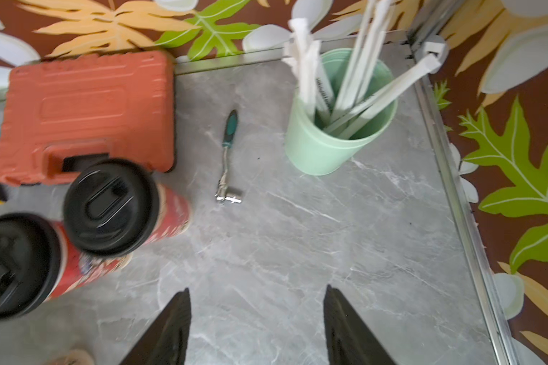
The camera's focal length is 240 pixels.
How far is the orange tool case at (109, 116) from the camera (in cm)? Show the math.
Actual size ≈ 26.8 cm
Opposite edges: (2, 123), (173, 113)
Size in pixels = sqrt((173 - 2)^2 + (123 - 113)^2) = 171 px
Depth = focal length * actual size / size in pixels = 240 * 26.8 / 171 = 37.6 cm
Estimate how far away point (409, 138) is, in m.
0.40
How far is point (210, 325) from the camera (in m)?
0.35
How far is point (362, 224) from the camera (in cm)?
37.7
